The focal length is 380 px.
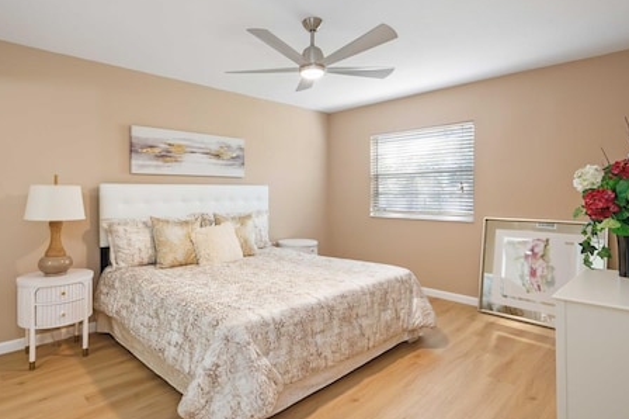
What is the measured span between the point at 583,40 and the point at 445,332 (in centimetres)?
270

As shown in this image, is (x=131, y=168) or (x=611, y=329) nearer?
(x=611, y=329)

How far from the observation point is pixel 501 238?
13.9ft

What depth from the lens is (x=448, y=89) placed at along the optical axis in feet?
14.8

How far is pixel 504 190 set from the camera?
4.22 meters

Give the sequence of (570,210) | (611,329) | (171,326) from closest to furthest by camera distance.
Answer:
(611,329)
(171,326)
(570,210)

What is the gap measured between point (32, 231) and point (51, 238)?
272 millimetres

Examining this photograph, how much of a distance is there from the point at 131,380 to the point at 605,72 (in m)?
4.64

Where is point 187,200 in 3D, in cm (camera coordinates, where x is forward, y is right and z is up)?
(391, -136, 10)

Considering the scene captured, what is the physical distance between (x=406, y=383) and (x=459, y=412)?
1.29 ft

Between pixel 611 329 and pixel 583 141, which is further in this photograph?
pixel 583 141

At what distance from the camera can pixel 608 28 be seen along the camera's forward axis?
9.94 ft

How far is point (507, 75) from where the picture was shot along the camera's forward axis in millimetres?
4097

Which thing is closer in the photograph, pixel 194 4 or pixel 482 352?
pixel 194 4

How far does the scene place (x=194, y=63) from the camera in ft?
11.2

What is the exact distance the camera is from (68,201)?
2.69 meters

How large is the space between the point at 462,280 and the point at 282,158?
8.57ft

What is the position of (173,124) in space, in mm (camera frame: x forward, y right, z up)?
(3874, -1522, 916)

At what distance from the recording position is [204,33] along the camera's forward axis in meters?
2.75

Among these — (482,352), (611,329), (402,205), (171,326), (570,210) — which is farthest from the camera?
(402,205)

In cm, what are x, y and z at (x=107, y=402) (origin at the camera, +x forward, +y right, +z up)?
(228, -128, -118)

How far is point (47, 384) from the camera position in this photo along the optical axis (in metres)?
2.45

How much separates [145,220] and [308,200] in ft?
8.19
